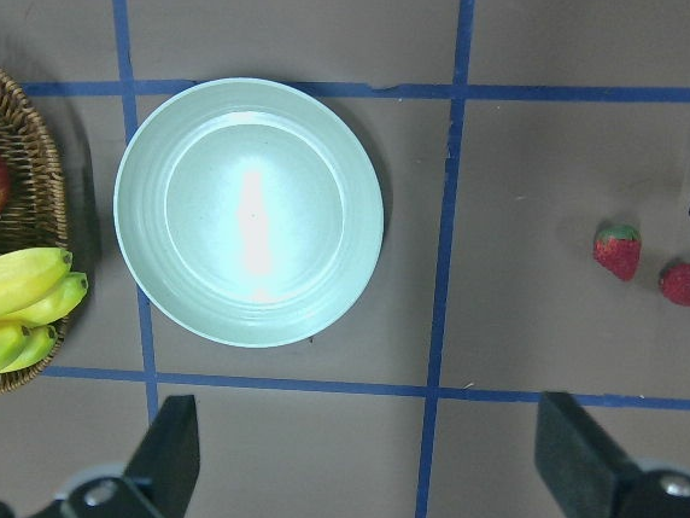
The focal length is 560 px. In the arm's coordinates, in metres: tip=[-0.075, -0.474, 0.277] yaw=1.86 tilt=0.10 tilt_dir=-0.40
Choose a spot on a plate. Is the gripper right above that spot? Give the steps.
Plate: pixel (250, 203)
Where the gripper would land: (372, 221)
Offset right in the picture ~ -0.091 m
Offset up in the picture ~ 0.012 m
Picture right, in the arm's axes = (cos(yaw), sin(yaw)) = (cos(1.86), sin(1.86)) = (-0.285, 0.958)
Picture up, in the arm's axes = (-sin(yaw), cos(yaw)) = (-0.958, -0.285)
Move = offset right * picture right + offset up * picture up = -0.091 * (-0.285, 0.958) + 0.012 * (-0.958, -0.285) = (0.014, -0.091) m
New position = tip + move = (-0.075, -0.474) + (0.014, -0.091) = (-0.061, -0.565) m
Distance to move = sqrt(0.014**2 + (-0.091)**2) = 0.092 m
Lined up (within 0.02 m)? 0.092 >= 0.02, so no
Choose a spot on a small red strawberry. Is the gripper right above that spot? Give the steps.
Small red strawberry: pixel (618, 244)
Where the gripper would land: (372, 221)
Offset right in the picture ~ 0.170 m
Offset up in the picture ~ -0.016 m
Picture right, in the arm's axes = (cos(yaw), sin(yaw)) = (cos(1.86), sin(1.86)) = (-0.285, 0.958)
Picture up, in the arm's axes = (-sin(yaw), cos(yaw)) = (-0.958, -0.285)
Move = offset right * picture right + offset up * picture up = 0.170 * (-0.285, 0.958) + (-0.016) * (-0.958, -0.285) = (-0.033, 0.167) m
New position = tip + move = (-0.075, -0.474) + (-0.033, 0.167) = (-0.108, -0.307) m
Distance to move = sqrt((-0.033)**2 + 0.167**2) = 0.170 m
Lined up (within 0.02 m)? 0.170 >= 0.02, so no
